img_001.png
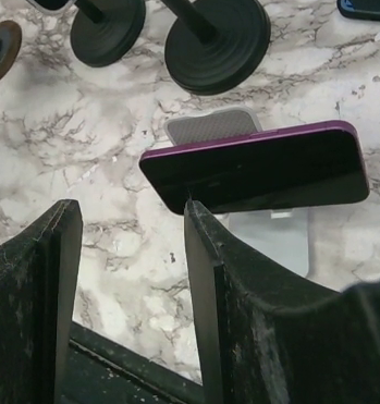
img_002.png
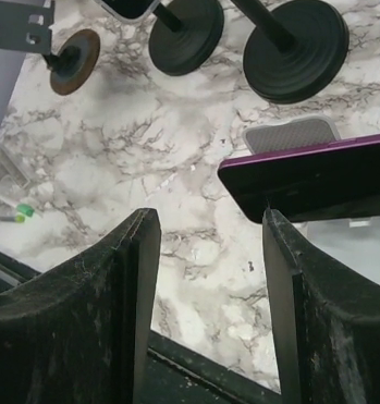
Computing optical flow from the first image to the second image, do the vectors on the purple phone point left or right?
right
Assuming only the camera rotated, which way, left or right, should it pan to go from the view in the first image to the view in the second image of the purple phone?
left
